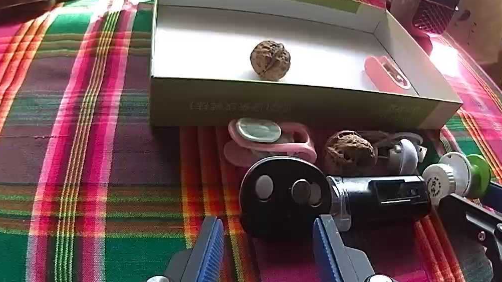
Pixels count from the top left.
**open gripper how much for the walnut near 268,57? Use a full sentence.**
The walnut near 268,57 is roughly 2.7 centimeters across.

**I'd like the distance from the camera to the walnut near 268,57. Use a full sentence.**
The walnut near 268,57 has a depth from the camera of 19.6 centimeters.

